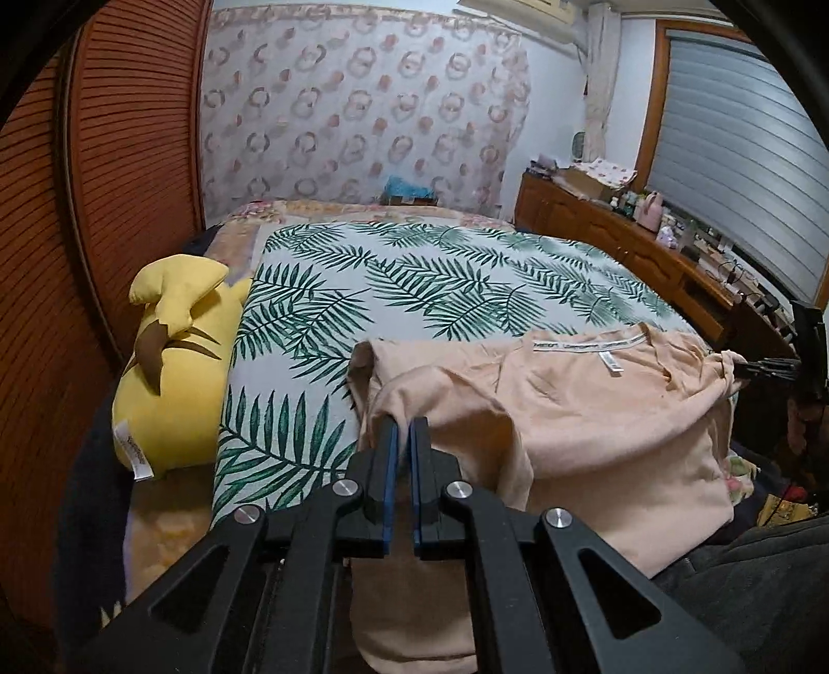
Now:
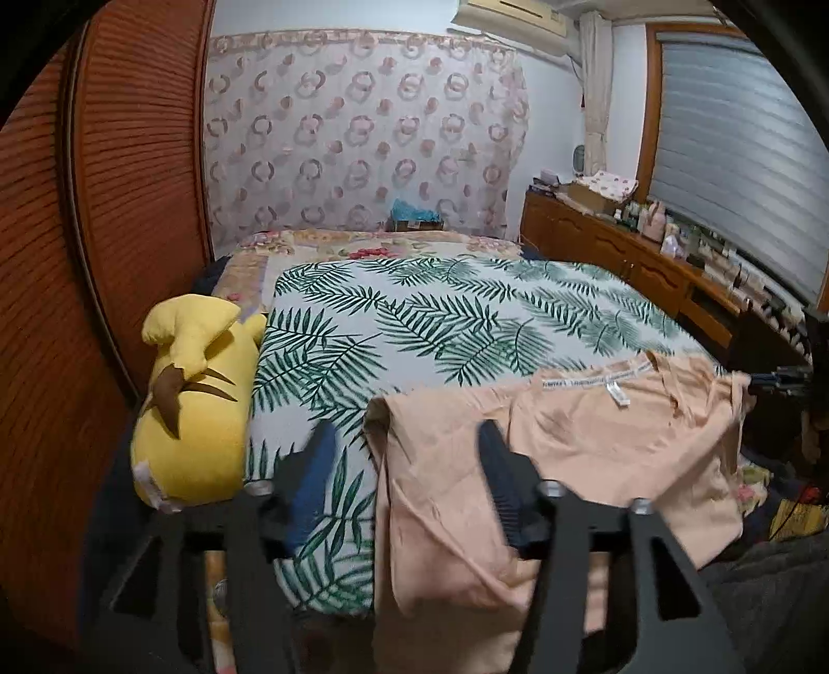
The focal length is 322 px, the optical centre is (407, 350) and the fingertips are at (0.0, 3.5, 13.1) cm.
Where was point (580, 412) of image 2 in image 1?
[572, 375]
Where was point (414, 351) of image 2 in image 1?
[403, 306]
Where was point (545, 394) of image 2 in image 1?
[536, 355]
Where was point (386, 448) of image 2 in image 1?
[368, 395]
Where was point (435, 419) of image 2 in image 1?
[422, 367]
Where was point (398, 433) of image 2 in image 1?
[382, 376]
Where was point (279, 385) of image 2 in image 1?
[262, 334]
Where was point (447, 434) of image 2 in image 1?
[433, 383]
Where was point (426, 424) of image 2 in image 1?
[412, 372]
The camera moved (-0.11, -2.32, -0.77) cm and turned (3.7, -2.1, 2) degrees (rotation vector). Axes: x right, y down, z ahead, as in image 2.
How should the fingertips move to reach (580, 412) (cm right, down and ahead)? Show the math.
In image 1: (572, 375)
Lens distortion: too large to triangulate
Estimated depth ≈ 25.7 cm
Right of the camera ≈ 15.7 cm
Down from the camera ≈ 5.6 cm
From the fingertips = (right, down, depth) - fingertips = (15.7, 5.6, 25.7) - (0.0, 3.5, 13.1) = (15.7, 2.1, 12.6) cm
If I closed now, would that point be between the fingertips? no
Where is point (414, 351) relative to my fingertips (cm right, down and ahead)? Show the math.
In image 1: (403, 306)
Lens distortion: small
Corrected for the turn = (403, 306) rotated by (-3.7, 2.1, -2) degrees = (414, 327)
Parallax in y = 327 - 351 = -24 px
Pixels from centre = 327 - 350 = -23 px
Depth = (focal length × move down - pixels from centre × move ahead) / parallax = (322 × (-2.32) - (-23) × (-0.77)) / (-24) = (-747.04 - 17.71) / (-24) = -764.75 / (-24) = 31.9 cm
Right of the camera = (x - centre x) × depth / focal length = (414 - 407) × 31.9 / 322 = 0.7 cm
Down from the camera = (y - centre y) × depth / focal length = (351 - 350) × 31.9 / 322 = 0.1 cm
From the fingertips = (right, down, depth) - fingertips = (0.7, 0.1, 31.9) - (0.0, 3.5, 13.1) = (0.7, -3.4, 18.8) cm
If I closed now, would that point be between the fingertips? no
